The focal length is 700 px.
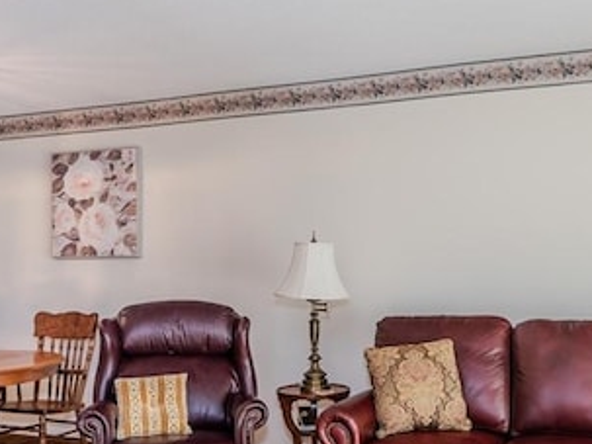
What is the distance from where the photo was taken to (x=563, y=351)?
328 cm

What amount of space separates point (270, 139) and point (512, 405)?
2.32m

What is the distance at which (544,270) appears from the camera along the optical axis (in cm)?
382

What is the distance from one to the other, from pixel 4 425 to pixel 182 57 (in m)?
3.09

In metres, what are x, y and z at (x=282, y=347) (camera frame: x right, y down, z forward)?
(-0.08, 0.81, 4.51)

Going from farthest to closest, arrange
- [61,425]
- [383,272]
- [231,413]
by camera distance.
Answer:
[61,425]
[383,272]
[231,413]

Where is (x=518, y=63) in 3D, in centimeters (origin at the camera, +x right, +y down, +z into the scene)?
(126, -89, 397)

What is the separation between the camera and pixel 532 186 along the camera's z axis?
3891 mm

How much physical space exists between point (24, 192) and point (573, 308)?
4060 millimetres

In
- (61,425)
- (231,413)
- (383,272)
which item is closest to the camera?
(231,413)

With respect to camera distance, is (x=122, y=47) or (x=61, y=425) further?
(x=61, y=425)

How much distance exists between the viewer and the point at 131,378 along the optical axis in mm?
3556

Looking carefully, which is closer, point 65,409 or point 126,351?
point 126,351

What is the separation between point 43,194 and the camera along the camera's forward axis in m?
5.49

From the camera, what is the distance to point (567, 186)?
12.5 feet

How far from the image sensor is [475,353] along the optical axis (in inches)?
137

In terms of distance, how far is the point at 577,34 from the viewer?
11.7ft

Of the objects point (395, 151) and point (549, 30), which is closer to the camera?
point (549, 30)

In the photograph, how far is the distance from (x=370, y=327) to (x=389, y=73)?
154 cm

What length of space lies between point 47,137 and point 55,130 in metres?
0.10

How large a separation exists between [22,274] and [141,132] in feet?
4.83

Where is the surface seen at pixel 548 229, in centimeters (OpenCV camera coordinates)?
(141, 4, 383)

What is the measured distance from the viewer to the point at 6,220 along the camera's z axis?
5.63 m
